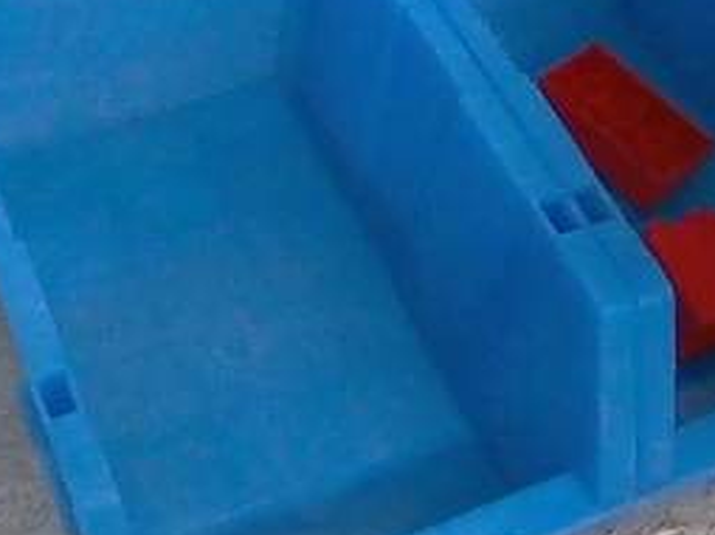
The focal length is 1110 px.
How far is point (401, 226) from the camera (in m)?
0.385
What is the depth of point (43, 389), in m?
0.275
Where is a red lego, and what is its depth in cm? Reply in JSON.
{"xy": [634, 139], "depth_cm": 42.0}
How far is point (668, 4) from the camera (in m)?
0.448
